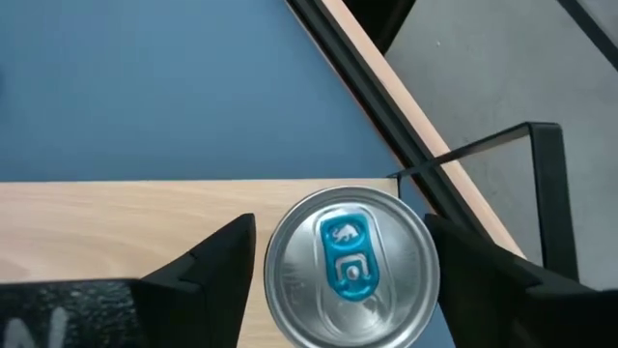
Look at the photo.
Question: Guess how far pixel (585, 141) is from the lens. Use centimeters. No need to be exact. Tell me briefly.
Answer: Estimated at 115 cm.

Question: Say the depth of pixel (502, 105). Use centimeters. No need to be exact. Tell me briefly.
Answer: Depth: 116 cm.

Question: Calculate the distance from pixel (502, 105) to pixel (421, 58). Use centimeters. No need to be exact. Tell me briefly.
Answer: ~35 cm

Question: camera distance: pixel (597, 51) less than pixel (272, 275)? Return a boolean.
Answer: False

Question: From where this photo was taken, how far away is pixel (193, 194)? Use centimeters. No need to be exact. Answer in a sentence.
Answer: I'd say 22 cm.

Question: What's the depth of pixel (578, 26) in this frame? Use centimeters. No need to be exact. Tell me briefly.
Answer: Roughly 123 cm.

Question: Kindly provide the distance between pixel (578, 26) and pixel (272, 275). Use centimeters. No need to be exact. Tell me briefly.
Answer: 168 cm or so.

